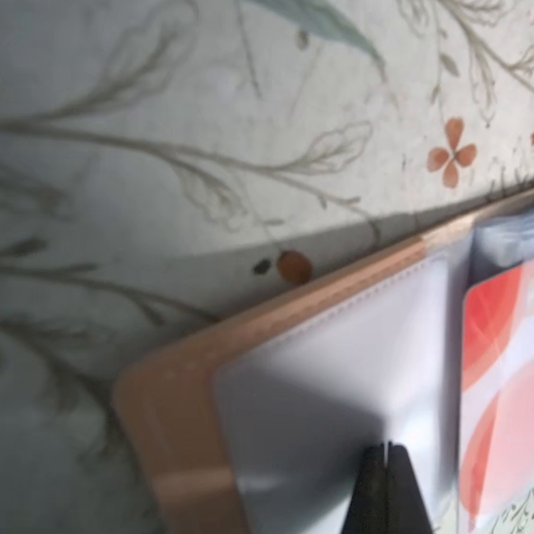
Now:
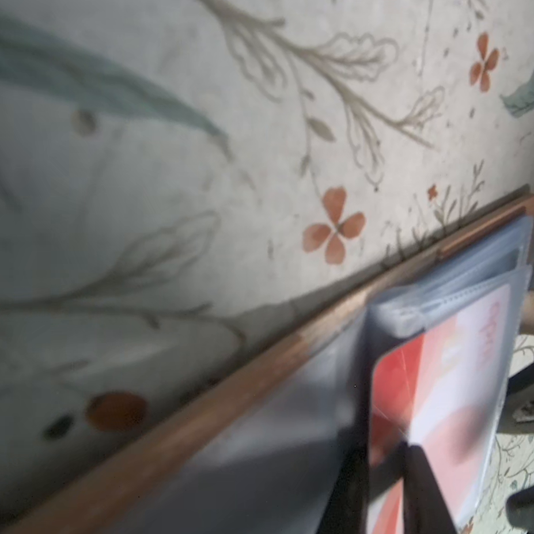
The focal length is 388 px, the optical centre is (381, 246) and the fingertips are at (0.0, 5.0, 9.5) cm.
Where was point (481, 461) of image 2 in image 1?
out of view
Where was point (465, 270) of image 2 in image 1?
out of view
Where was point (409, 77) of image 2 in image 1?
[523, 25]
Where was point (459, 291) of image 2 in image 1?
out of view
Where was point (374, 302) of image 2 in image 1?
[480, 226]
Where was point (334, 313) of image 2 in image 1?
[447, 227]
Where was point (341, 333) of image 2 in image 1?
[451, 246]
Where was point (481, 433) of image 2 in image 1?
out of view
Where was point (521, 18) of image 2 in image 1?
out of view
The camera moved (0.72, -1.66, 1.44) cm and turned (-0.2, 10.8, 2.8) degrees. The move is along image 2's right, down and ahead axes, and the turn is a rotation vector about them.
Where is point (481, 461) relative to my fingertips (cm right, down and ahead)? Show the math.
Match in image 1: out of view, so can't triangulate
Depth ≈ 13.5 cm
Right of the camera ≈ 3.5 cm
Down from the camera ≈ 7.0 cm
From the fingertips = (right, down, depth) − fingertips = (3.5, 7.0, 13.5) − (0.0, 5.0, 9.5) = (3.5, 2.0, 4.0) cm
Would the fingertips close on that exact spot? no
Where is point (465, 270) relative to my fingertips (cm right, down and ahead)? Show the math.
Match in image 1: out of view, so can't triangulate
Depth ≈ 10.3 cm
Right of the camera = (x − centre x) × depth / focal length = (465 − 381) × 10.3 / 388 = 2.2 cm
Down from the camera = (y − centre y) × depth / focal length = (270 − 246) × 10.3 / 388 = 0.6 cm
From the fingertips = (right, down, depth) − fingertips = (2.2, 0.6, 10.3) − (0.0, 5.0, 9.5) = (2.2, -4.4, 0.8) cm
Would the fingertips close on that exact spot? no
